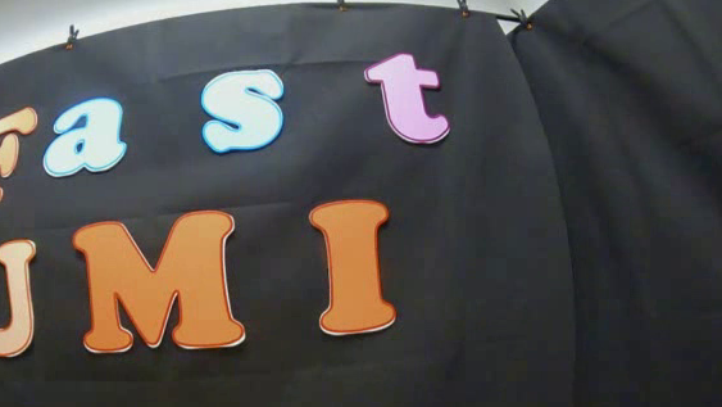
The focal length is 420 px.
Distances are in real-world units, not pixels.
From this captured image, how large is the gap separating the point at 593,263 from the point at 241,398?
88.9 cm

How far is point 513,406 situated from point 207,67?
1217 mm

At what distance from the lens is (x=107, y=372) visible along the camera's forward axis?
0.655m

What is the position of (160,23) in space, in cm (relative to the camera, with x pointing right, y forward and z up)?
(-56.7, 103.8, 65.8)

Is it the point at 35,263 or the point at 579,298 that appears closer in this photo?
the point at 35,263

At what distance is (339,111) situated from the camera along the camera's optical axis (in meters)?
0.940

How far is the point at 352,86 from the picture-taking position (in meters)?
0.977

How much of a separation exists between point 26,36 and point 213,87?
0.929 metres

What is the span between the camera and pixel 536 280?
89.9 centimetres

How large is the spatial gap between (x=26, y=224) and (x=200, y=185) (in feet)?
1.440

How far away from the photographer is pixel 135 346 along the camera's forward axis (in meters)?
0.680

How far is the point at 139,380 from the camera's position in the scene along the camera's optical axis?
66.9 centimetres

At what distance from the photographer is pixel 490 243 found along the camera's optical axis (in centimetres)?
90.4

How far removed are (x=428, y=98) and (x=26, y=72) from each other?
120.8cm

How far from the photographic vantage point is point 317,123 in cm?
91.7

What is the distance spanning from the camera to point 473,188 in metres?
0.936

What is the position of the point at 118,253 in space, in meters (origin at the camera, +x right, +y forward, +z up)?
(-0.475, 0.701, -0.095)

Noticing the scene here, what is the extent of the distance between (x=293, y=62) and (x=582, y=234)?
0.881 meters

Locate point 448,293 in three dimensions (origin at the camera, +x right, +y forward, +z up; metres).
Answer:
(0.191, 0.849, -0.212)

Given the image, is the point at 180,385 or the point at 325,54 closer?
the point at 180,385
